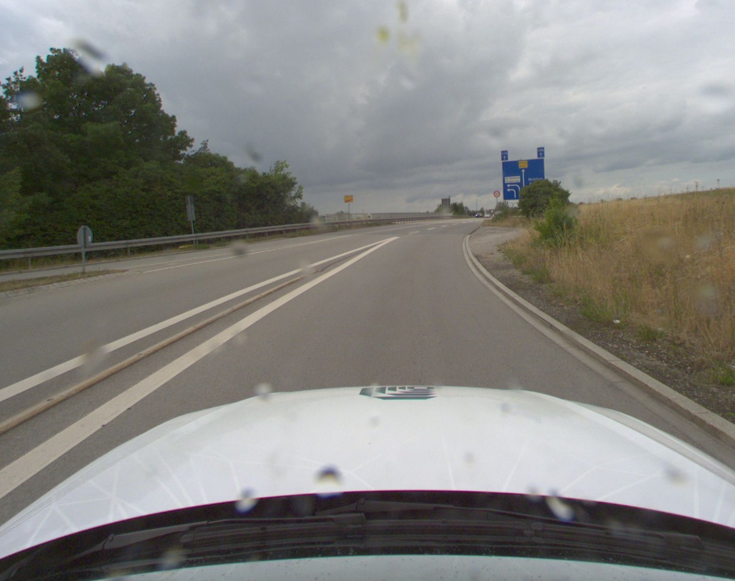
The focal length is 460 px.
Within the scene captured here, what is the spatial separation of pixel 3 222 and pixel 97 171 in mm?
11249

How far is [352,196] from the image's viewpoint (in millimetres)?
41696

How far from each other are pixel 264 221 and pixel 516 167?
72.1 ft

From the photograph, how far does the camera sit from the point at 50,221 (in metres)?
24.7

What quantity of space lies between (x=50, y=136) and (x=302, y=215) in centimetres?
1890

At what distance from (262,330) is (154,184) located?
25.7 meters

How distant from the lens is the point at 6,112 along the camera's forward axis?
24.3 m

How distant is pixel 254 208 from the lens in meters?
34.6

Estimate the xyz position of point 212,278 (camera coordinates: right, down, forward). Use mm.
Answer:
(-3987, -369, 12167)

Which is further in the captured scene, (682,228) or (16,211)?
(16,211)

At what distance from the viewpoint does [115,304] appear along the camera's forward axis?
353 inches

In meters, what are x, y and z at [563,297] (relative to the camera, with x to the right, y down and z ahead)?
(3.17, 0.10, 7.34)

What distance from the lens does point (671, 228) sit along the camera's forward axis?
927cm

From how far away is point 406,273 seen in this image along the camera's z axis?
12.2 meters

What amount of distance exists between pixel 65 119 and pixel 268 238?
1490 cm

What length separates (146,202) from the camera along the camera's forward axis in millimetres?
27281

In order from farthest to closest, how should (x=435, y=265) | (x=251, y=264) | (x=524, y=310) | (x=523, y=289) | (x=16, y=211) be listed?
(x=16, y=211), (x=251, y=264), (x=435, y=265), (x=523, y=289), (x=524, y=310)

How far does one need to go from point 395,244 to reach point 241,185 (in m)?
15.2

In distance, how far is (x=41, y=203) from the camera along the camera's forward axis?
79.4ft

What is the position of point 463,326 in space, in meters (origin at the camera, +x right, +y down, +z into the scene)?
(1.32, 0.46, 6.33)

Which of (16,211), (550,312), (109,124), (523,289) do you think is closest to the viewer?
(550,312)

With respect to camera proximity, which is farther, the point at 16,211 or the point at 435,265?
the point at 16,211
